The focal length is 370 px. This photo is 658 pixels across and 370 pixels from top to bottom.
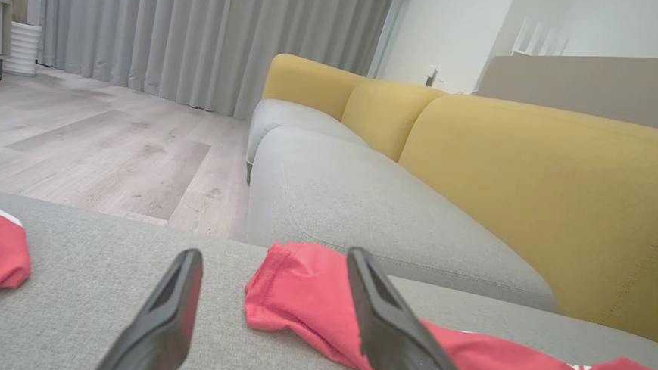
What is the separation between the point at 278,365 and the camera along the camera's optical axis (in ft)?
0.774

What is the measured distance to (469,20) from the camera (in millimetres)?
2190

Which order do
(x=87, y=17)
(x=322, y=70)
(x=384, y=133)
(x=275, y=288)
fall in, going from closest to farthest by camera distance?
(x=275, y=288) → (x=384, y=133) → (x=322, y=70) → (x=87, y=17)

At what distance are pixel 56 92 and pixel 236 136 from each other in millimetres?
1270

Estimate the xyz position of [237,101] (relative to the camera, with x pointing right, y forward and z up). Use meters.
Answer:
(-0.883, 3.590, 0.801)

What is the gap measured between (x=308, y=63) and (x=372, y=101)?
2.593 feet

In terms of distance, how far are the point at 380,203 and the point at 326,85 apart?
217.8 centimetres

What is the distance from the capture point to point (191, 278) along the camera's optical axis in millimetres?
88

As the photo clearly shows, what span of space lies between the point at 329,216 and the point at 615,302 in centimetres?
55.0

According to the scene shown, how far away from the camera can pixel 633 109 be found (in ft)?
3.810

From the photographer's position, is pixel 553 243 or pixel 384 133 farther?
pixel 384 133

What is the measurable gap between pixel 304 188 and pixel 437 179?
73.9cm

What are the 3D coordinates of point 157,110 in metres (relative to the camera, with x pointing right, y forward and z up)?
(-1.315, 2.775, 0.580)

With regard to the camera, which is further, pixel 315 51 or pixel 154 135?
pixel 315 51

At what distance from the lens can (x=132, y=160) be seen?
160.5cm

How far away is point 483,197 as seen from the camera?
1119 millimetres

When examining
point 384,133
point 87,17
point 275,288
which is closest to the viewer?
point 275,288

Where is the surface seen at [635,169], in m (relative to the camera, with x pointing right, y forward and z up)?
(0.565, 0.763, 0.025)

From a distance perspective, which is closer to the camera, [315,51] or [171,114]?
[171,114]

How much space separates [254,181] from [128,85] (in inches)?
112.58

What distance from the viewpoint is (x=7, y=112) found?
5.458ft

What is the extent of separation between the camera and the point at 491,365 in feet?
0.802

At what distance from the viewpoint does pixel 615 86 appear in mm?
1246
